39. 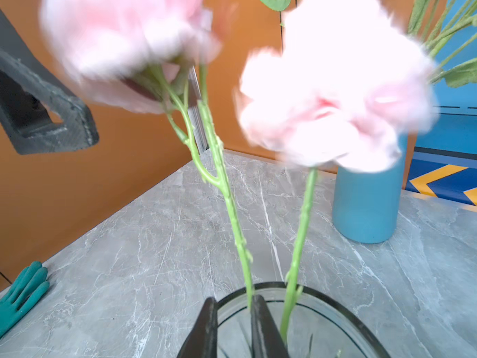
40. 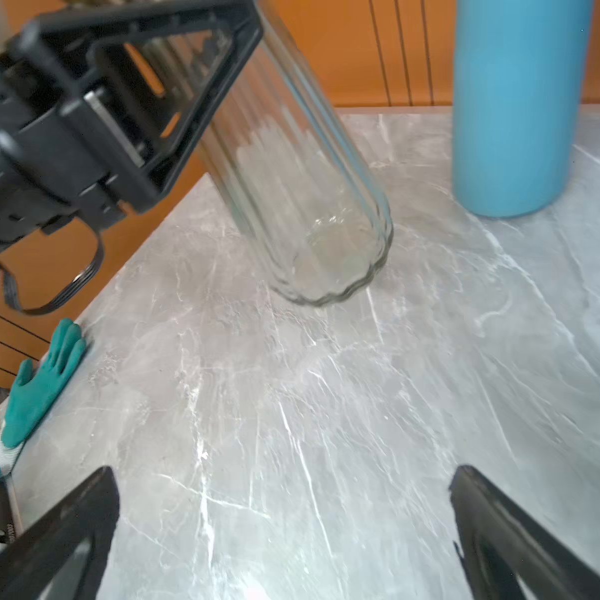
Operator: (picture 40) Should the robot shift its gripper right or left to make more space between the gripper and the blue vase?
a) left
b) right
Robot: a)
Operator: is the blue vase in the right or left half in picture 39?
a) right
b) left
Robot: a)
